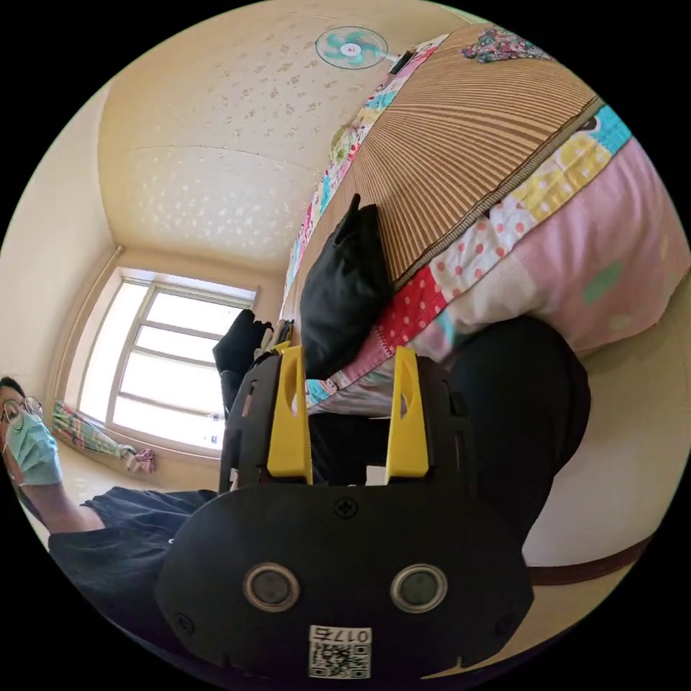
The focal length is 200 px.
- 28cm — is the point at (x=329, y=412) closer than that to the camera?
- nope
